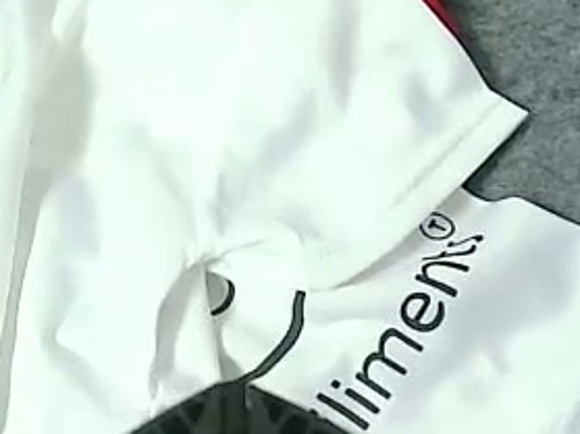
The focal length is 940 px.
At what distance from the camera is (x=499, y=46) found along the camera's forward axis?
341mm

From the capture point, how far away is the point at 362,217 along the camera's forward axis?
293mm

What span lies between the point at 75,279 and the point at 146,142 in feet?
0.17

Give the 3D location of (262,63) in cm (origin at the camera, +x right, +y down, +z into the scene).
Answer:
(-0.9, -5.1, 31.1)

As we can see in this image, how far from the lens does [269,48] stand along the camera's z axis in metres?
0.31

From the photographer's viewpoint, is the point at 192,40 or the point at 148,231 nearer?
the point at 148,231

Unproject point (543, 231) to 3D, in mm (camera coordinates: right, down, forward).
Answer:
(79, 5, 292)

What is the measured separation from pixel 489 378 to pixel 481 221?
0.05 m

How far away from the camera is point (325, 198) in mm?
295

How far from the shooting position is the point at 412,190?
30.1cm

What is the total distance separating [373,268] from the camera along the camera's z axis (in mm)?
285

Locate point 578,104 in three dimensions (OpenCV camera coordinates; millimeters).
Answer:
(98, -38, 320)

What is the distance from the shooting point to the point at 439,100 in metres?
0.32

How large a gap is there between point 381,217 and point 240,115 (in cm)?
5.7

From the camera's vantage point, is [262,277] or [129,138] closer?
[262,277]

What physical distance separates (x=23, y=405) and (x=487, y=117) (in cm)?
17.5

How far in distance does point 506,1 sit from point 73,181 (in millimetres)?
171

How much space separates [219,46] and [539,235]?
0.12m

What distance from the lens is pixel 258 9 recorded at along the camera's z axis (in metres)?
0.32

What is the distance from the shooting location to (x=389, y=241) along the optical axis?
289 mm
